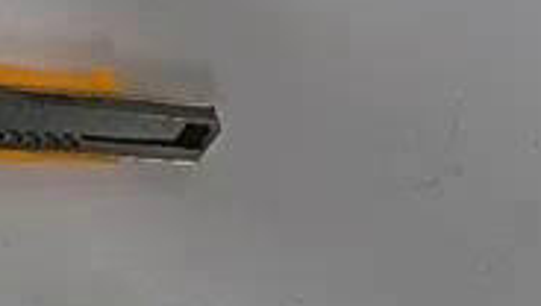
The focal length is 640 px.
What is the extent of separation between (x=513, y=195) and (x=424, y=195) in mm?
30

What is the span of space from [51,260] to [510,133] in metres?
0.158

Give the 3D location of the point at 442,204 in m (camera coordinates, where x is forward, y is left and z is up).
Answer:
(0.221, -0.056, -0.017)

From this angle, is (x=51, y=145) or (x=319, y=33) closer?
(x=51, y=145)

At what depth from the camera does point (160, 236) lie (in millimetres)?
212

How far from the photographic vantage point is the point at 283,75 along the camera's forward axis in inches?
8.18

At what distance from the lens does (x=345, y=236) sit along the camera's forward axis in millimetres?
219

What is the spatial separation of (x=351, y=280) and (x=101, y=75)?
10.8cm

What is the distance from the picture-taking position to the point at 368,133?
214 mm

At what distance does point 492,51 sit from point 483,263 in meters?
0.071

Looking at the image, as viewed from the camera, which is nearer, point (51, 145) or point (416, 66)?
point (51, 145)

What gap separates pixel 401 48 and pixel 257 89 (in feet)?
0.158

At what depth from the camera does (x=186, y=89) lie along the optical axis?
205 mm

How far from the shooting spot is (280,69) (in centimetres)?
20.7

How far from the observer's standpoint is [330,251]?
0.219 meters

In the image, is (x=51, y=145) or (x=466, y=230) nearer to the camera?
(x=51, y=145)

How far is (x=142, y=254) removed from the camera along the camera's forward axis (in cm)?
21.2

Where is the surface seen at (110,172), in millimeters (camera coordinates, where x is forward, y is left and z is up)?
(206, 53, -6)

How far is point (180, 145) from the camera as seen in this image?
19.4 centimetres

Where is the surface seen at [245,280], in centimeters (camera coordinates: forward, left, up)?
(21.8, 0.9, -4.3)
